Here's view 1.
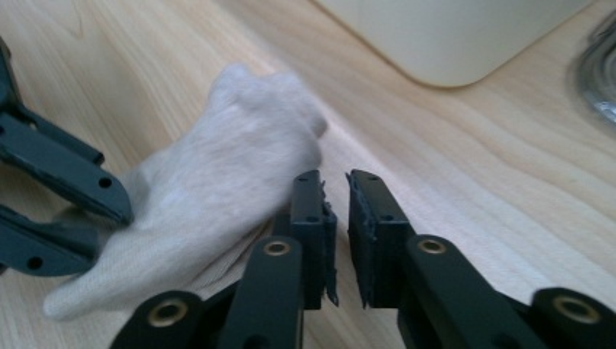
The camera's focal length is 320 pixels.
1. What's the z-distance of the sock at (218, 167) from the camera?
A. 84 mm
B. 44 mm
A. 84 mm
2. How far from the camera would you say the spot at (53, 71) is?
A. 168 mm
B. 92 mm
A. 168 mm
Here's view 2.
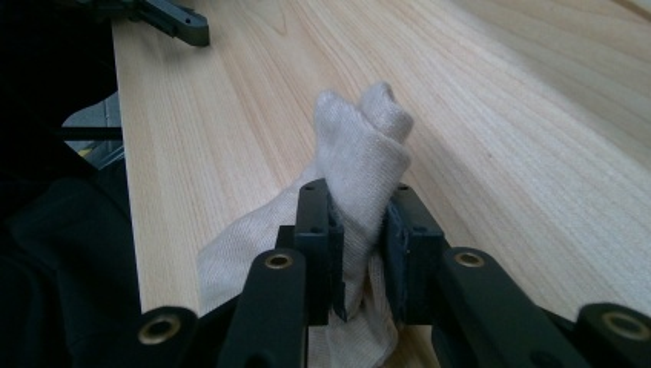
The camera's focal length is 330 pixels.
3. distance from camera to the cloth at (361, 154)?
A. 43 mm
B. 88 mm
B. 88 mm
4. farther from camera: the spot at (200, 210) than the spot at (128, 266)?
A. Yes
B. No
B. No
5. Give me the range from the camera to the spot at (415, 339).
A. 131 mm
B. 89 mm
B. 89 mm
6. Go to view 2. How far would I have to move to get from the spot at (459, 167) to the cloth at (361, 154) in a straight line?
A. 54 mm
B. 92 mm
A. 54 mm
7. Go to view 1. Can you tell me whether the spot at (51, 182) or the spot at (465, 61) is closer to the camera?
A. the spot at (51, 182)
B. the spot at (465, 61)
A. the spot at (51, 182)
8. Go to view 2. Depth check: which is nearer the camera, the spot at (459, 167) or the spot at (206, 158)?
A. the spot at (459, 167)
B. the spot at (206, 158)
A. the spot at (459, 167)
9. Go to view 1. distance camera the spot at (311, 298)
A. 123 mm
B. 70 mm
B. 70 mm
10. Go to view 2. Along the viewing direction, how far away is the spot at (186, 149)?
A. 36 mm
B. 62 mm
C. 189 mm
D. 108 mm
C. 189 mm
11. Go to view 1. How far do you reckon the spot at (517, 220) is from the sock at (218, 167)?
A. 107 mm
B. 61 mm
A. 107 mm
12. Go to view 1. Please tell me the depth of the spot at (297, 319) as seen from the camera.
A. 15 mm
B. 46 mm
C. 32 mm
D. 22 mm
B. 46 mm
